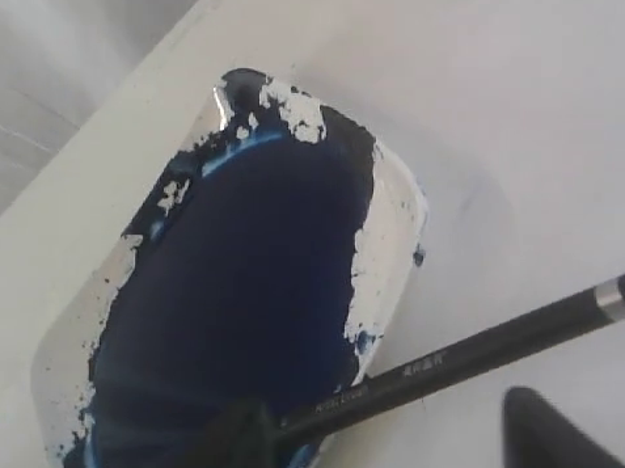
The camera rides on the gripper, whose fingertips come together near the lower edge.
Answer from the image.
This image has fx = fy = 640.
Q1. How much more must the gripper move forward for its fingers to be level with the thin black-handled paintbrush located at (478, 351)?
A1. 5cm

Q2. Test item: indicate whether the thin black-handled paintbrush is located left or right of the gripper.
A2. right

